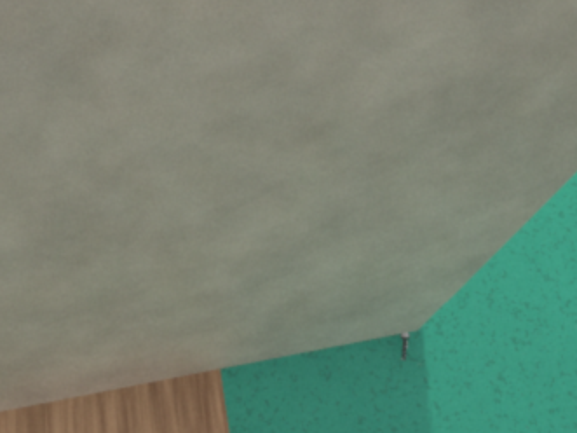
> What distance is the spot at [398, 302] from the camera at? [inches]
approximately 23.7 inches
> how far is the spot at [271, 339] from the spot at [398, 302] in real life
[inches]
approximately 3.9 inches
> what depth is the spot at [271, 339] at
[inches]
approximately 23.7 inches
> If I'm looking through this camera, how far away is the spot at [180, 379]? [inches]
approximately 24.7 inches
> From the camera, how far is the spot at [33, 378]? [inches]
approximately 21.3 inches
